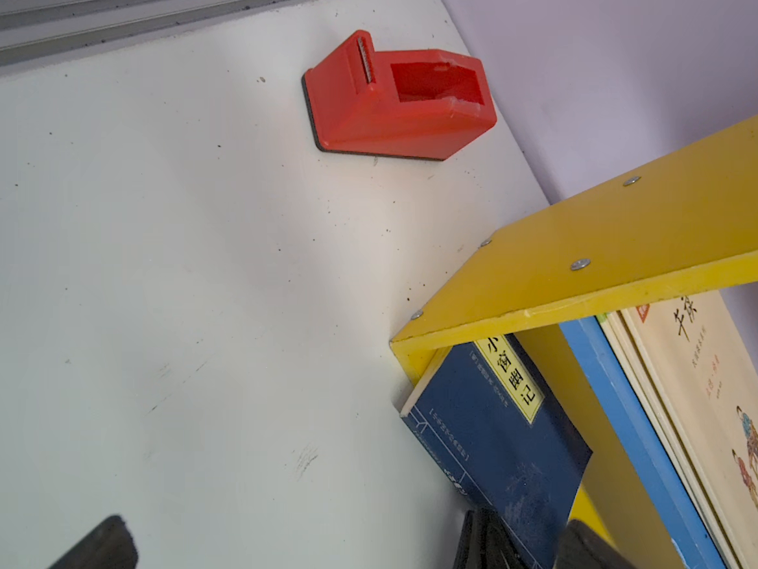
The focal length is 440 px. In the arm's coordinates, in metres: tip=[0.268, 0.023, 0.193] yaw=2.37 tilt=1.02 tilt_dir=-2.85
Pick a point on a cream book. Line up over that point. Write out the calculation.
Cream book: at (676, 342)
Going straight down, the gripper lands at: (135, 500)
Error right in the picture ≈ 0.249 m
Error up in the picture ≈ 0.079 m
Picture right, in the arm's axes = (cos(yaw), sin(yaw)) = (cos(2.37), sin(2.37)) = (-0.717, 0.697)
Picture up, in the arm's axes = (-sin(yaw), cos(yaw)) = (-0.697, -0.717)
Move = error right × picture right + error up × picture up = 0.249 × (-0.717, 0.697) + 0.079 × (-0.697, -0.717) = (-0.234, 0.117) m
Target = tip + move = (0.268, 0.023) + (-0.234, 0.117) = (0.034, 0.140) m
Length of the move = √((-0.234)² + 0.117²) = 0.262 m
Lined up to begin with (within 0.02 m)? 0.262 ≥ 0.02, so no
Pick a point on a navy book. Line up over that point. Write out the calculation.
Navy book: at (482, 411)
Going straight down, the gripper lands at: (135, 500)
Error right in the picture ≈ 0.238 m
Error up in the picture ≈ 0.053 m
Picture right, in the arm's axes = (cos(yaw), sin(yaw)) = (cos(2.37), sin(2.37)) = (-0.717, 0.697)
Picture up, in the arm's axes = (-sin(yaw), cos(yaw)) = (-0.697, -0.717)
Move = error right × picture right + error up × picture up = 0.238 × (-0.717, 0.697) + 0.053 × (-0.697, -0.717) = (-0.208, 0.128) m
Target = tip + move = (0.268, 0.023) + (-0.208, 0.128) = (0.060, 0.151) m
Length of the move = √((-0.208)² + 0.128²) = 0.244 m
Lined up to begin with (within 0.02 m)? 0.244 ≥ 0.02, so no
